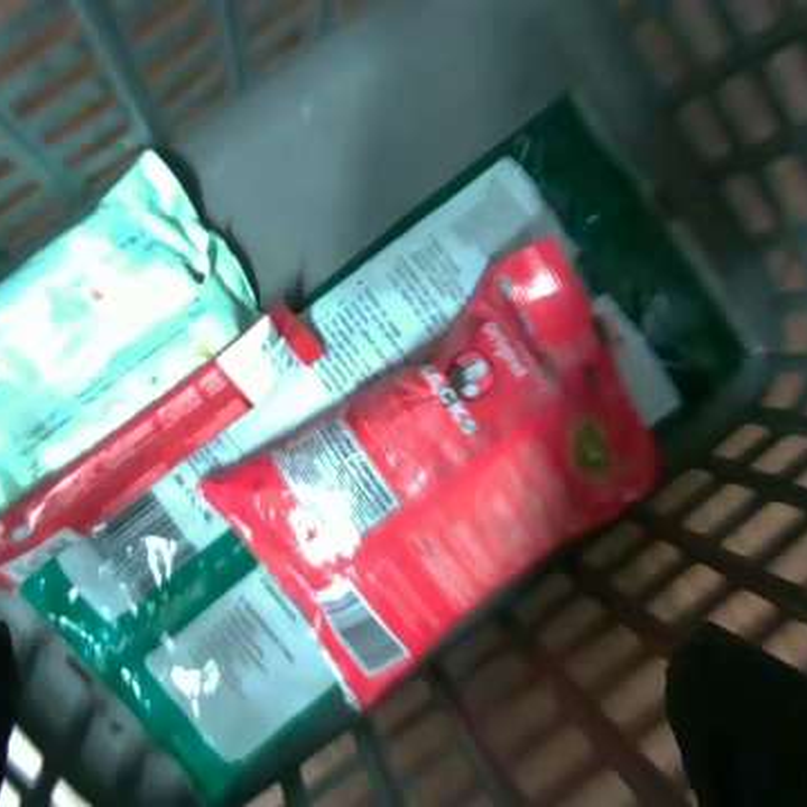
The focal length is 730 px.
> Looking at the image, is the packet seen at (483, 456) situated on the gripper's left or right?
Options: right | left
right
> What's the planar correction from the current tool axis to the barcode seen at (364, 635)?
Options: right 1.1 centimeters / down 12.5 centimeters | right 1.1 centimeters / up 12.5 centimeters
right 1.1 centimeters / down 12.5 centimeters
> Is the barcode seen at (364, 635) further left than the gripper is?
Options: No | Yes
No
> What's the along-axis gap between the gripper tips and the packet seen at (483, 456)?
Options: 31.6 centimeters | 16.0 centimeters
16.0 centimeters
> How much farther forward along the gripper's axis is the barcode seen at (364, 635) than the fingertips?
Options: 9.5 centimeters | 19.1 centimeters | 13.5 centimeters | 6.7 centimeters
13.5 centimeters
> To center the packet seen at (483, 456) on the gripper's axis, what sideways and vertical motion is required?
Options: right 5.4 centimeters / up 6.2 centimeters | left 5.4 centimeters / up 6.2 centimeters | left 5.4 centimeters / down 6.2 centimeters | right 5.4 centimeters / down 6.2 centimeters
right 5.4 centimeters / down 6.2 centimeters
